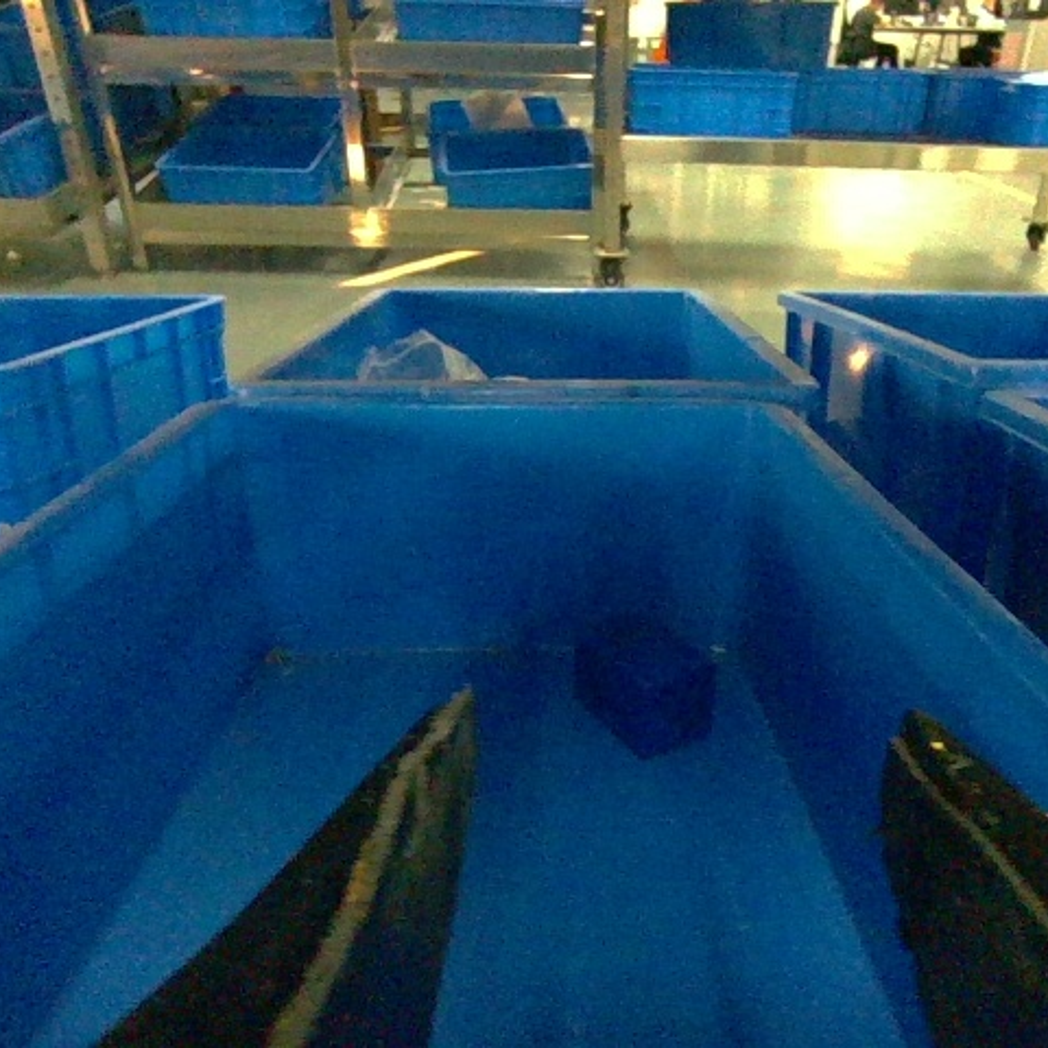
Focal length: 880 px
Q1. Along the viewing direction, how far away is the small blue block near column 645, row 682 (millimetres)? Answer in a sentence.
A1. The small blue block near column 645, row 682 lies at roughly 437 mm from the camera.

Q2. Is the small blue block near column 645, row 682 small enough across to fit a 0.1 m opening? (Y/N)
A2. Y

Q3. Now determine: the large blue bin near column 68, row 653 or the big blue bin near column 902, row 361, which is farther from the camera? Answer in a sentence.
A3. Comparing the large blue bin near column 68, row 653 with the big blue bin near column 902, row 361, the object at greater depth is the big blue bin.

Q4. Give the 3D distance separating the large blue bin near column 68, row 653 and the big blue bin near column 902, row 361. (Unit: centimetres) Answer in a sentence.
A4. From the large blue bin near column 68, row 653 to the big blue bin near column 902, row 361 it is 55.5 cm.

